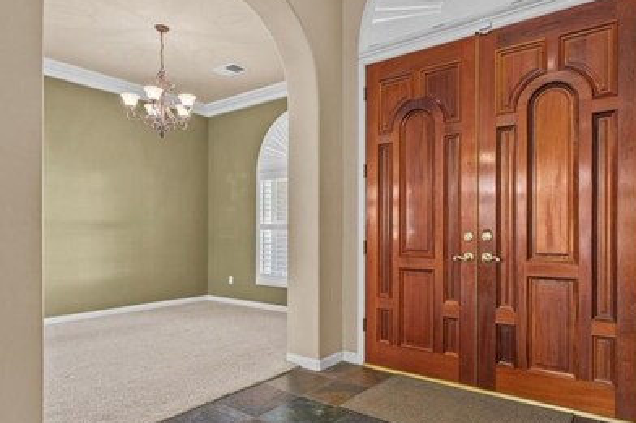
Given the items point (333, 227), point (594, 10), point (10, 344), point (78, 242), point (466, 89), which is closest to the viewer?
point (10, 344)

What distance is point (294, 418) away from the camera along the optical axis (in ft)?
7.76

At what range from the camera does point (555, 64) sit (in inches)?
97.6

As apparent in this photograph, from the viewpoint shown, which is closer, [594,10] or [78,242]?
[594,10]

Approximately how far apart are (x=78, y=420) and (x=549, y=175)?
10.2 feet

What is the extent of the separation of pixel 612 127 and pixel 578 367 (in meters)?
1.39

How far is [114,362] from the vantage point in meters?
3.58

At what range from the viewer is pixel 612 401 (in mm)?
2228

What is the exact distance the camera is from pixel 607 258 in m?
2.28

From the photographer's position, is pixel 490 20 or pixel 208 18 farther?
pixel 208 18

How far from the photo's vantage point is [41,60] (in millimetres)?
1866

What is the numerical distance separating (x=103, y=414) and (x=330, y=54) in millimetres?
2947

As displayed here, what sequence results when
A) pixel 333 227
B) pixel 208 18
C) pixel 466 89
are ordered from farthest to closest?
pixel 208 18
pixel 333 227
pixel 466 89

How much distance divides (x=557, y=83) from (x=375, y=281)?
181 cm

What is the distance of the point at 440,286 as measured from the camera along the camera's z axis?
2920mm

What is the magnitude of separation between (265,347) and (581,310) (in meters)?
2.65

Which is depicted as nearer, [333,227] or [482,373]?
[482,373]

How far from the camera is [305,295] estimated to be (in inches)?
129

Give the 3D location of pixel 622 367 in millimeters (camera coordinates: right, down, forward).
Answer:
(1683, 862, 2197)

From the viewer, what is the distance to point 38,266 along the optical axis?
5.96 ft

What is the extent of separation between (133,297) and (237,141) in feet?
9.05

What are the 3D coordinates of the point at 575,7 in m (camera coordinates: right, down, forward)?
(1.50, -1.18, 2.44)

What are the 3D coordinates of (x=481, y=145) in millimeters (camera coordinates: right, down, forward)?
(1085, -432, 2754)
